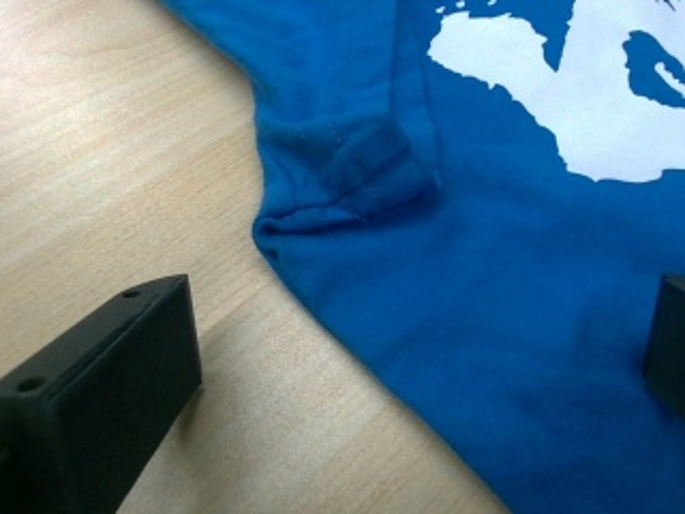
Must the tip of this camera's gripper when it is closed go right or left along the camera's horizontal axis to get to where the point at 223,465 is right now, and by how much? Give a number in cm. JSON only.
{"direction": "left", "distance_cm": 4.2}

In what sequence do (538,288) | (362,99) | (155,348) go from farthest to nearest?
(362,99) → (538,288) → (155,348)

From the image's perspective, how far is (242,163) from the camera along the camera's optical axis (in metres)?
0.126

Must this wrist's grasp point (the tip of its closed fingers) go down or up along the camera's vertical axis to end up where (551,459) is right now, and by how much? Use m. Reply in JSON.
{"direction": "down", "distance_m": 0.031}

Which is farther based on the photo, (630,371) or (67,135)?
(67,135)

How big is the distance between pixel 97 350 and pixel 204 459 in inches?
1.58

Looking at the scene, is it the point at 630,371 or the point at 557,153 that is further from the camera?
the point at 557,153

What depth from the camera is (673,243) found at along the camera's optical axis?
4.02 inches

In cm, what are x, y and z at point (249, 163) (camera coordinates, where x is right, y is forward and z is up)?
(-2.4, 12.6, 2.5)

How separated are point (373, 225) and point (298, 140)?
2.6 cm

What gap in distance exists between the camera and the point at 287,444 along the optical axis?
0.092 m

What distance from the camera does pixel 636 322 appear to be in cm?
9.3

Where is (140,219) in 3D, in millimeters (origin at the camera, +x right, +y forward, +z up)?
(-50, 120, 9)

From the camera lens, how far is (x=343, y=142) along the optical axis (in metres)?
0.102

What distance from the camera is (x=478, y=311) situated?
9.8cm

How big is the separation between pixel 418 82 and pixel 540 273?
2.51 inches

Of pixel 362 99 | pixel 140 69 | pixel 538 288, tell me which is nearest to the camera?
pixel 538 288

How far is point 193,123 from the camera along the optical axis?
13.4 cm

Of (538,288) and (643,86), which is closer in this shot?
(538,288)

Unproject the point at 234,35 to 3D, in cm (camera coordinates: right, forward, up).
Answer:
(-3.1, 13.6, 6.4)

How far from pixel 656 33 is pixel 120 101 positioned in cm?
16.4

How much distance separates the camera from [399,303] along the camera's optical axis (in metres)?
0.100

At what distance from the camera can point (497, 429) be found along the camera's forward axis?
0.288 feet

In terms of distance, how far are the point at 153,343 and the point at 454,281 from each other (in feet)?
0.200

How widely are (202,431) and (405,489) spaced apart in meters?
0.042

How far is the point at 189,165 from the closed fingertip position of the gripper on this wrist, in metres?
0.069

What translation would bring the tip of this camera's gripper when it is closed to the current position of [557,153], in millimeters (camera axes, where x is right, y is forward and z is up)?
(36, 4, 35)
